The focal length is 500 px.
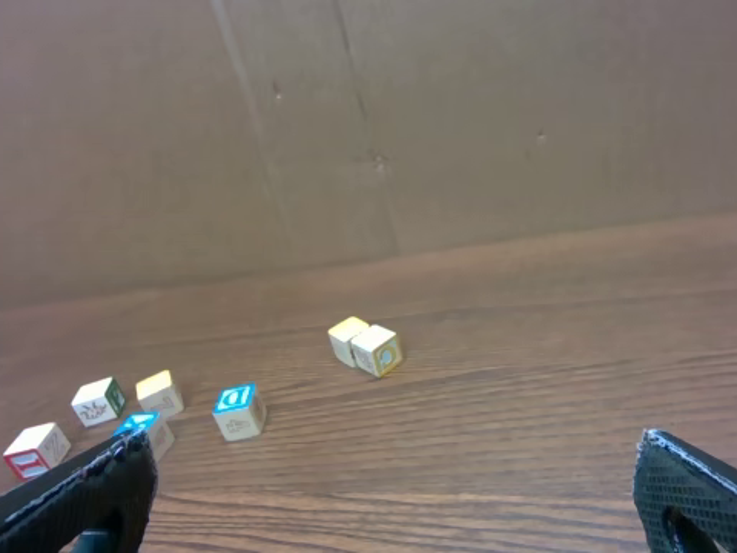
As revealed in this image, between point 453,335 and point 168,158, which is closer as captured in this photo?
point 453,335

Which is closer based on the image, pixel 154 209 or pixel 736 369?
pixel 736 369

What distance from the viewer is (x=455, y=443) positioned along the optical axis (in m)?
0.338

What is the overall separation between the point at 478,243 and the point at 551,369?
0.270 metres

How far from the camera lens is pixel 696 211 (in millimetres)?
540

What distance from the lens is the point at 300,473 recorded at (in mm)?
351

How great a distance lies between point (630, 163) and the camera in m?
0.536

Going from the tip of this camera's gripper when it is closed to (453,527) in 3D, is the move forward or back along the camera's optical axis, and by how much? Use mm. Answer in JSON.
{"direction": "forward", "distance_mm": 186}

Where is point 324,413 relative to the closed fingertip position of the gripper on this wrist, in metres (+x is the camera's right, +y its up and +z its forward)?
(-0.039, -0.076, 0.308)

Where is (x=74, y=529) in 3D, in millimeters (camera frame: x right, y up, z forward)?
(-43, -37, 74)

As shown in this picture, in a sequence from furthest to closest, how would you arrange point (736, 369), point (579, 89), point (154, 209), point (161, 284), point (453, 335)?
point (161, 284)
point (154, 209)
point (579, 89)
point (453, 335)
point (736, 369)

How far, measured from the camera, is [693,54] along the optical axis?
0.476 m

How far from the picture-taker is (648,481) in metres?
0.088

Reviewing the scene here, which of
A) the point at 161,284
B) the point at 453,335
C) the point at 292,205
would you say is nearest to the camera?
the point at 453,335

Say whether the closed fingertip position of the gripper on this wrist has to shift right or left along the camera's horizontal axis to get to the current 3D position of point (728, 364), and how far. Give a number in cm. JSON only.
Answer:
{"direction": "right", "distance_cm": 24.5}

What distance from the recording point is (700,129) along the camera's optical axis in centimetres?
50.4

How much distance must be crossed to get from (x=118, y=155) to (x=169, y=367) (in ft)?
1.111

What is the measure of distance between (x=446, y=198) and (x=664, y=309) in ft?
0.926

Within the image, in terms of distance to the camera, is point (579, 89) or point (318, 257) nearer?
point (579, 89)

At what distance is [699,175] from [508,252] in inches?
8.67

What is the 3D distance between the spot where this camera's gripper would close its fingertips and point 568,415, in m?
0.276

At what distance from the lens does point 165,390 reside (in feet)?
1.467

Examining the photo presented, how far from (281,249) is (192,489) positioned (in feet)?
1.263

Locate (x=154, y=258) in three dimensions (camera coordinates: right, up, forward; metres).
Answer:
(-0.326, 0.027, 0.773)

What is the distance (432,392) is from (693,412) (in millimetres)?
178

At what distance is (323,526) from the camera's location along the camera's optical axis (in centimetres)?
30.8

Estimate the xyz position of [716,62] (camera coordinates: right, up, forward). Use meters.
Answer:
(0.346, 0.213, 0.474)
